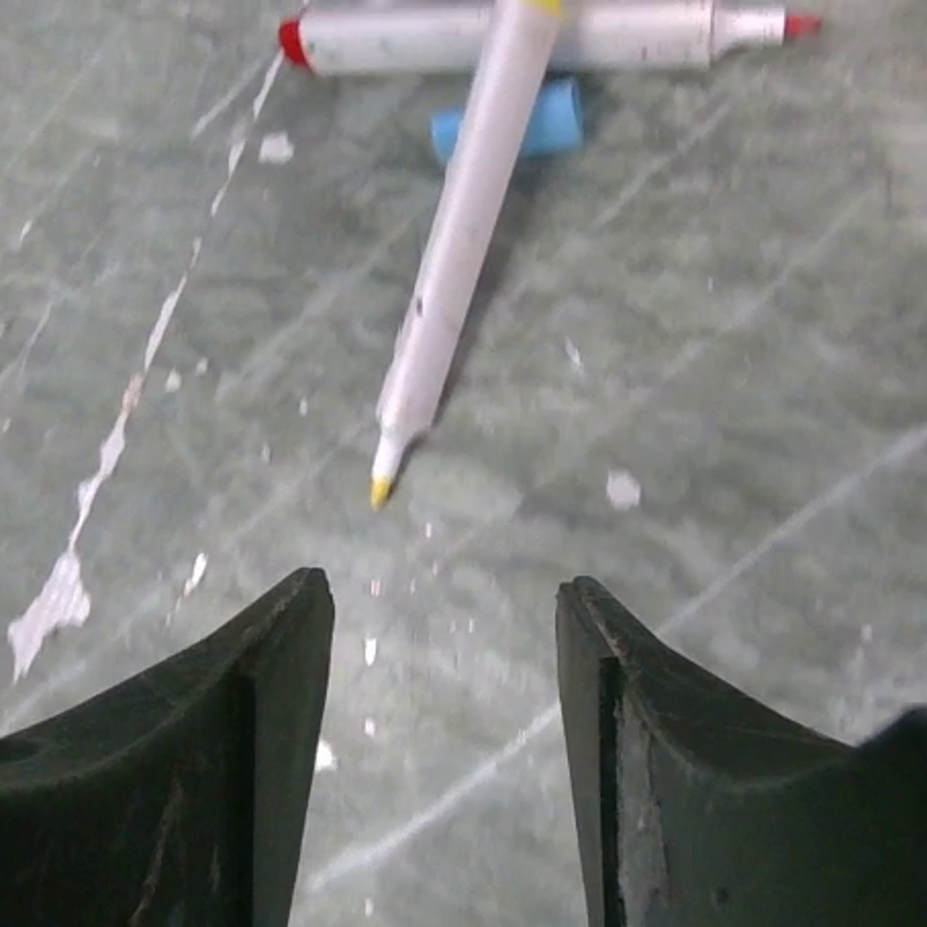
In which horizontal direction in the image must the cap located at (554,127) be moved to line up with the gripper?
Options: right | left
left

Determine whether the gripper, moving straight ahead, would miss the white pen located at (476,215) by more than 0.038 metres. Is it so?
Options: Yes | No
No

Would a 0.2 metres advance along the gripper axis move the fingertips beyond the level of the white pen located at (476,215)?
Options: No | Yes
Yes

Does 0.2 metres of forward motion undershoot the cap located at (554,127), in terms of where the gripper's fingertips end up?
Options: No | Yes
No

